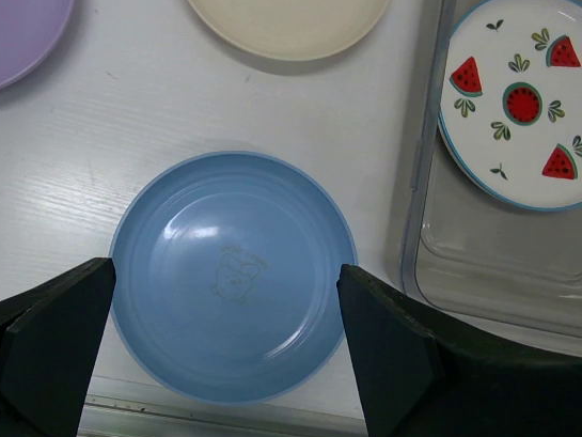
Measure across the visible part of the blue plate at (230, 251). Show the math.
Physical size ≈ 19.7 cm
Edges: (207, 400), (251, 153)
Apparent size = √((251 − 207)² + (400 − 153)²) = 251 px
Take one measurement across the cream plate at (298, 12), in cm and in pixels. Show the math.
Physical size ≈ 16.5 cm
Edges: (197, 12), (382, 12)
Apparent size = 382 − 197 = 185 px
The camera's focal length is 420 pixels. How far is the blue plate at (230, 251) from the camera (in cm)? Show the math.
Distance = focal length × physical size / apparent size = 420 × 19.7 / 251 = 33.0 cm
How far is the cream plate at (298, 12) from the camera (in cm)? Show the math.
Distance = focal length × physical size / apparent size = 420 × 16.5 / 185 = 37.5 cm
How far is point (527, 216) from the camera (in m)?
0.39
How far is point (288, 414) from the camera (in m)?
0.35
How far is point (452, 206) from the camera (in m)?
0.38
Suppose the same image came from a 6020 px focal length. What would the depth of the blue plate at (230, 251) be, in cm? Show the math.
Distance = focal length × physical size / apparent size = 6020 × 19.7 / 251 = 472.5 cm
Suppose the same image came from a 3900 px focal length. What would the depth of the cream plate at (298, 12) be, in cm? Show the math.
Distance = focal length × physical size / apparent size = 3900 × 16.5 / 185 = 347.8 cm
